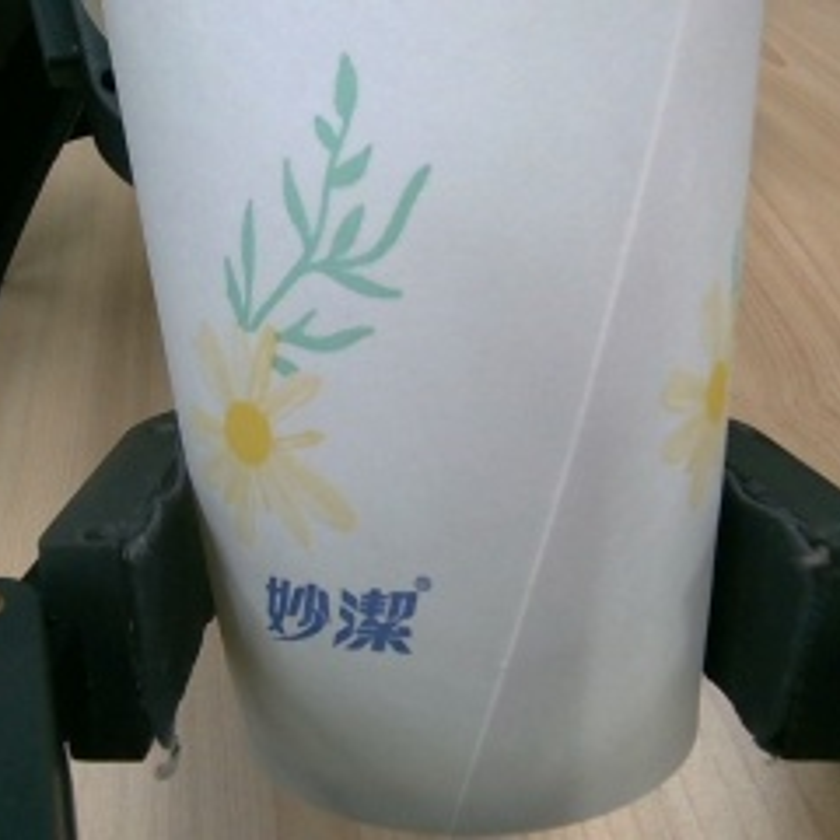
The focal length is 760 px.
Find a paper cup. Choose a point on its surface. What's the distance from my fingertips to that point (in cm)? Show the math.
Where the fingertips would meet: pixel (433, 464), depth ≈ 11.2 cm
Paper cup: pixel (442, 173), depth ≈ 5.6 cm
Forward = object depth − fingertip depth = 5.6 − 11.2 = -5.6 cm
Right of the fingertips ≈ -0.4 cm
Down from the fingertips ≈ -2.5 cm
Distance = √(forward² + right² + down²) = √((-5.6)² + (-0.4)² + (-2.5)²) = 6.1 cm
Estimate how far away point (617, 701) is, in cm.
7.3
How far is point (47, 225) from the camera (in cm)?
40.1
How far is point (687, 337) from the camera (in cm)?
6.4
